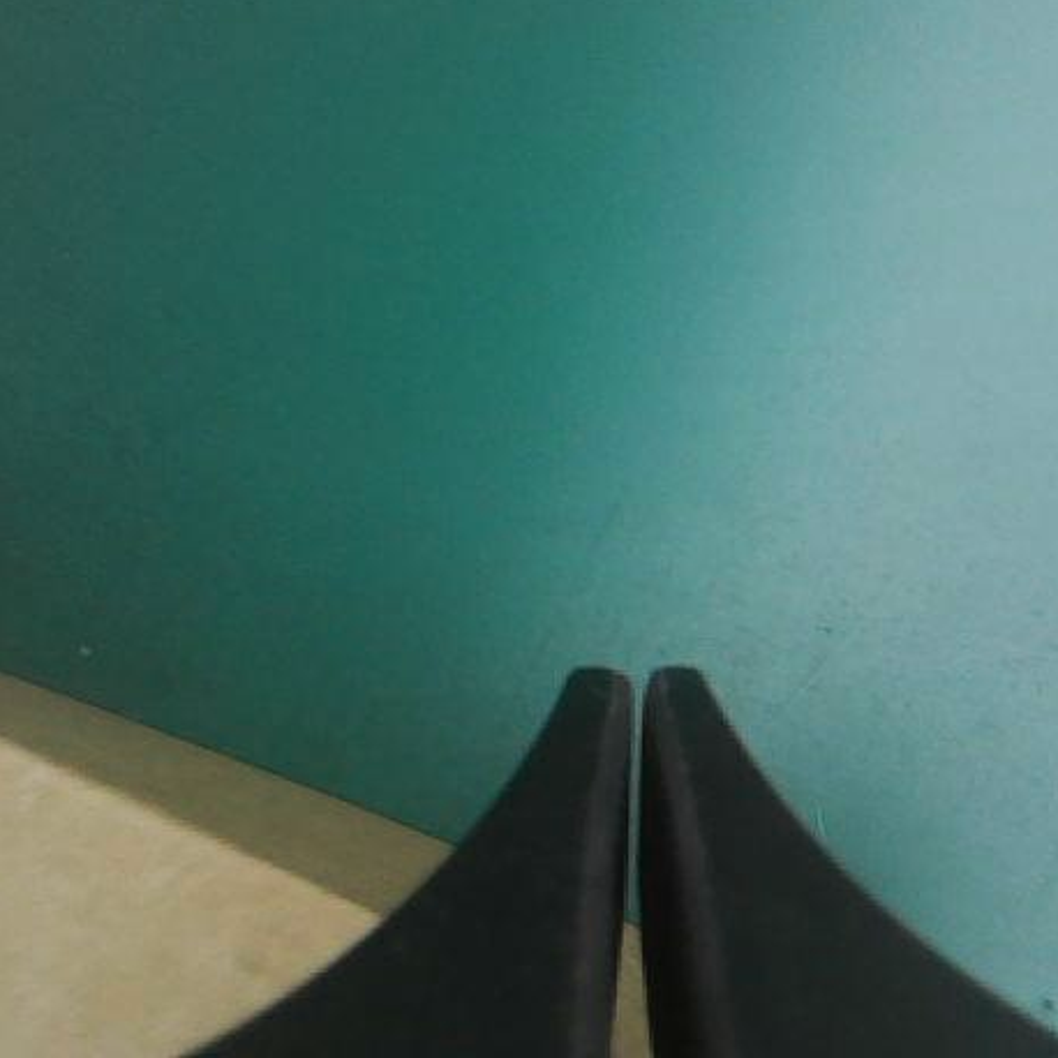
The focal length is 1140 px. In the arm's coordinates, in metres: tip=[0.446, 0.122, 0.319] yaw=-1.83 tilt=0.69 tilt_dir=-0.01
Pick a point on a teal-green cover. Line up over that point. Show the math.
Teal-green cover: pixel (400, 336)
Going straight down, the gripper lands at: (772, 787)
Error right in the picture: about -0.132 m
Error up in the picture: about 0.156 m
Picture right, in the arm's axes = (cos(yaw), sin(yaw)) = (cos(-1.83), sin(-1.83)) = (-0.256, -0.967)
Picture up, in the arm's axes = (-sin(yaw), cos(yaw)) = (0.967, -0.256)
Move = error right * picture right + error up * picture up = -0.132 * (-0.256, -0.967) + 0.156 * (0.967, -0.256) = (0.185, 0.088) m
Goal = tip + move = (0.446, 0.122) + (0.185, 0.088) = (0.631, 0.210) m
Distance to move = sqrt(0.185^2 + 0.088^2) = 0.205 m
Already lined up (within 0.02 m)? 0.205 >= 0.02, so no
